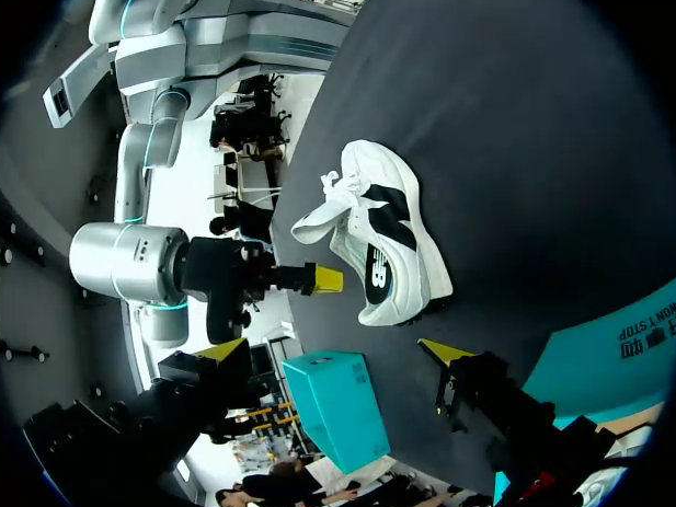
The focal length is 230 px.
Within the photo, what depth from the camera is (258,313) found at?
9.776 ft

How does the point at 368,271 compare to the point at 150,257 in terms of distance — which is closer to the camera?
the point at 150,257

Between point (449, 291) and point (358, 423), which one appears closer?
point (449, 291)

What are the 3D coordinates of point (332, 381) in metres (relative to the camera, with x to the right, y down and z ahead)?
(-0.011, 0.279, 0.450)

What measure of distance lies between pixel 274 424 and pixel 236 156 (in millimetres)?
3786

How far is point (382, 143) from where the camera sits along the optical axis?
0.352 metres

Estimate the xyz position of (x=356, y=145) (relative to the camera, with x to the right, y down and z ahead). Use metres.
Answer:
(0.030, -0.172, 0.338)

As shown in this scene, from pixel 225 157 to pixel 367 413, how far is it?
3.999 m

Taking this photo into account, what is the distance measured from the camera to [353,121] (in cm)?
41.0

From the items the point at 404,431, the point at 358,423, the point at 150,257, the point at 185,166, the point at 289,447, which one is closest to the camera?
the point at 150,257

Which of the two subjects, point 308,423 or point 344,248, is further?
point 308,423

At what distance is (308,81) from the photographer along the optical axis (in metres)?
2.263

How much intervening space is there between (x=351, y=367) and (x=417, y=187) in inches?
15.78

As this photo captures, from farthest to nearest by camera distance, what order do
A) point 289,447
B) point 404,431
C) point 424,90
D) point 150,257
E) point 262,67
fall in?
point 289,447, point 262,67, point 404,431, point 424,90, point 150,257

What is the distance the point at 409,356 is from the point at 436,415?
12.6cm

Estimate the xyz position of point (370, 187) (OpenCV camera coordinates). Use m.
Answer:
(0.045, -0.089, 0.304)

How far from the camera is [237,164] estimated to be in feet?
10.458

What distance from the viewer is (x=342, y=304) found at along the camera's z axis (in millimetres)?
565

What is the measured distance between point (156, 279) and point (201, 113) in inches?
29.75

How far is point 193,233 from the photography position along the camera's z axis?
2.949 meters

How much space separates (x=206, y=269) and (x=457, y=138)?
1.051ft

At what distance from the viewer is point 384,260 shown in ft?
0.894

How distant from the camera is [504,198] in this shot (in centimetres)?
19.4
